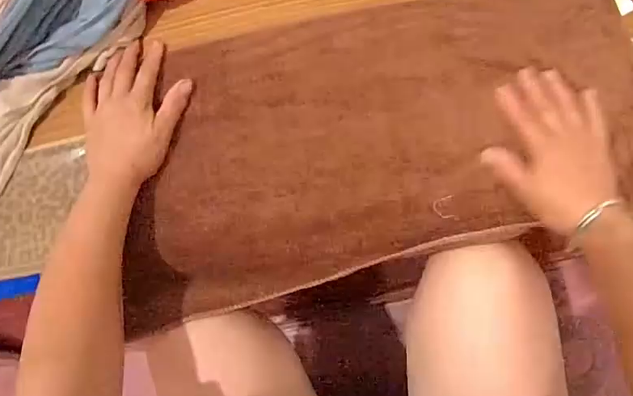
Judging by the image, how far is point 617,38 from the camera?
0.425 m

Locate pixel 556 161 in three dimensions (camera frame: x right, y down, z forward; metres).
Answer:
(0.204, -0.032, 0.390)

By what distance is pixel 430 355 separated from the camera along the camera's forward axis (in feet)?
1.476

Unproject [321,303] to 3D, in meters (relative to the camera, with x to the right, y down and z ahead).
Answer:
(0.006, 0.179, 0.840)

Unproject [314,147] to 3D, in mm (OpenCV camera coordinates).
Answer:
(-2, -44, 434)

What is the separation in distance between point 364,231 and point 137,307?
0.227m

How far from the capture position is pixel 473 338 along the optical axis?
41.7 centimetres

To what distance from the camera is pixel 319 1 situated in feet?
1.562

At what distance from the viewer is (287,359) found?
46.7 centimetres

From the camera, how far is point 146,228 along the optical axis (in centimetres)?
43.8

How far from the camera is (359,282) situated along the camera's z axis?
83.5 centimetres

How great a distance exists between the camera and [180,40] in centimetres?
48.1

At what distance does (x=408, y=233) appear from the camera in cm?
42.5
